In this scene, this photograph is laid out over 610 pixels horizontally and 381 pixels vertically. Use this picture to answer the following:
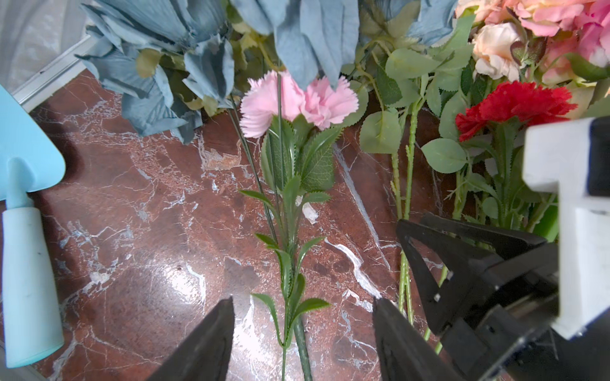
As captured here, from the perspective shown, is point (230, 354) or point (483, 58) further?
point (483, 58)

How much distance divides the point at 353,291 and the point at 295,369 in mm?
87

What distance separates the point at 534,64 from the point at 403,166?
141 millimetres

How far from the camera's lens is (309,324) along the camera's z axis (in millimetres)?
207

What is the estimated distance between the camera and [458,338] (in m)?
0.115

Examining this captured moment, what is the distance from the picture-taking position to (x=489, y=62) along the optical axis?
0.203 metres

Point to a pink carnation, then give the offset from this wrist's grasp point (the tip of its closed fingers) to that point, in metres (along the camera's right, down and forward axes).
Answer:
[297, 102], offset (-0.004, -0.099, 0.033)

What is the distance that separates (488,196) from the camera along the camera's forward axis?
0.202 meters

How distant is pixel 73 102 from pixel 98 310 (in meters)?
0.168

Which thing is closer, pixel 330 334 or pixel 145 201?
pixel 145 201

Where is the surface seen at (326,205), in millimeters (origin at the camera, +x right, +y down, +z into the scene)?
(23, 15, 218)

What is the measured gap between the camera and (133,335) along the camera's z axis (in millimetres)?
181

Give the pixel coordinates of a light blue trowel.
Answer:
[26,231]

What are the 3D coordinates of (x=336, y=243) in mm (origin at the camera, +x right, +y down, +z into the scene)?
(33, 52, 217)

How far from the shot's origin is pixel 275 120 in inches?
5.37

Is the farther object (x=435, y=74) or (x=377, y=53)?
(x=435, y=74)

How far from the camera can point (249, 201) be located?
204 mm

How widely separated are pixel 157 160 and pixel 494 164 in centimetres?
31.5

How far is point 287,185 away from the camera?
14.4 cm
